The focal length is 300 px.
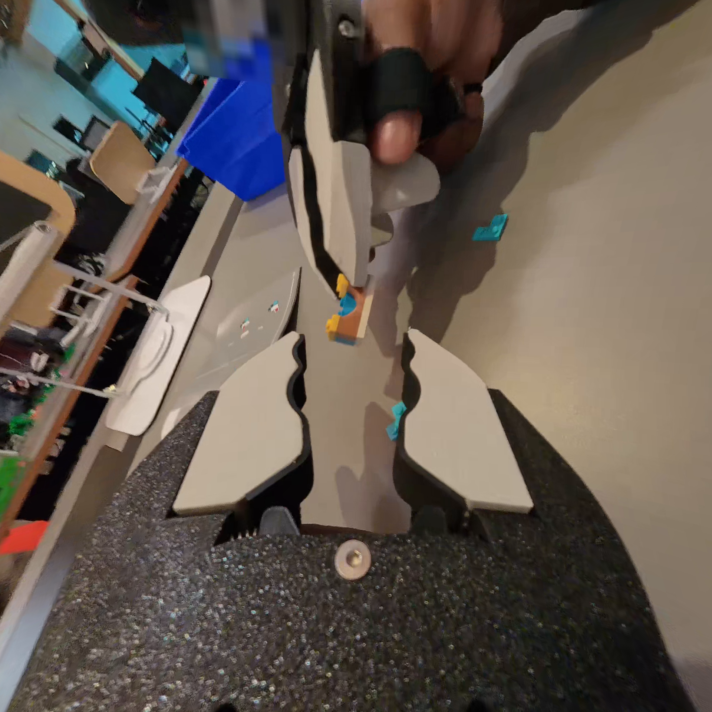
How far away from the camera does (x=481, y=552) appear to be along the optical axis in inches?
2.00

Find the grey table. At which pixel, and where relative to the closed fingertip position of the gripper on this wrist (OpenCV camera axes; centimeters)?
[577, 346], offset (9.8, 0.5, -1.4)

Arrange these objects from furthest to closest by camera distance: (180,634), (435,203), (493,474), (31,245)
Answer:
(31,245), (435,203), (493,474), (180,634)

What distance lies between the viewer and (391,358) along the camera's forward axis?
18.6 centimetres

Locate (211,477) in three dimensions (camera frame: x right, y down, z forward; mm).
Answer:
(-32, 27, 67)

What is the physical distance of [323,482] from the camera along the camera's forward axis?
0.589ft

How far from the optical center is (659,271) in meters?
0.124

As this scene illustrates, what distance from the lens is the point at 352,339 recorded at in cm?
13.8

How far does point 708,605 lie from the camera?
8.6 centimetres

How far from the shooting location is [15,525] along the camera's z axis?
7.014 feet

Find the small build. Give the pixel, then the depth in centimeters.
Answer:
(348, 314), 13.7 centimeters

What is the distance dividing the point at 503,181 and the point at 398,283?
0.295 feet

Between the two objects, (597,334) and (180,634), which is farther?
(597,334)

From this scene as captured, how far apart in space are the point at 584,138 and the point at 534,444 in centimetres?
19.1

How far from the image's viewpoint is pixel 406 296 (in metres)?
0.200

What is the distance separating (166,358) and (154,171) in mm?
1819

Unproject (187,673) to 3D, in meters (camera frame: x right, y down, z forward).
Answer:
(-0.022, 0.041, 0.039)

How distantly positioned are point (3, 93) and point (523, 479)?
818.5 centimetres

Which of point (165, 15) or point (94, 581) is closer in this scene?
point (94, 581)
